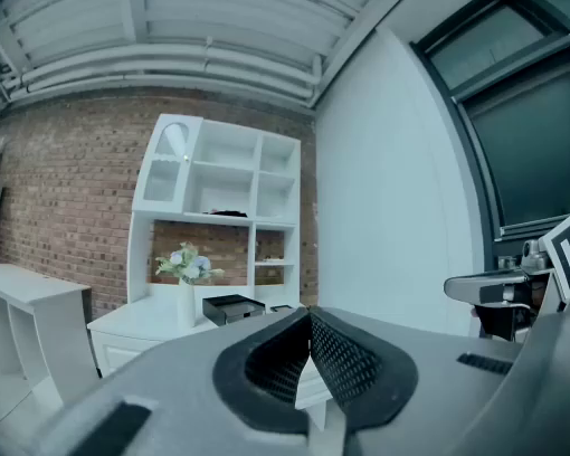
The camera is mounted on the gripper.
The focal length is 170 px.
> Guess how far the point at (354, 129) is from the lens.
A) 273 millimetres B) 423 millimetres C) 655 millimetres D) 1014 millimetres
D) 1014 millimetres
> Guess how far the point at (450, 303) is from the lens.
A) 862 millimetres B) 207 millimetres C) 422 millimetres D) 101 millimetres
C) 422 millimetres
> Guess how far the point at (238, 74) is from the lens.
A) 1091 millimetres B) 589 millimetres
A) 1091 millimetres
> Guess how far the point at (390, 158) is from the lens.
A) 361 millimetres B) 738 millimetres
B) 738 millimetres
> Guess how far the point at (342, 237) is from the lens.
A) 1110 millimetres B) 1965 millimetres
A) 1110 millimetres
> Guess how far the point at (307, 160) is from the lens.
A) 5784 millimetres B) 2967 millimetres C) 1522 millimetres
C) 1522 millimetres
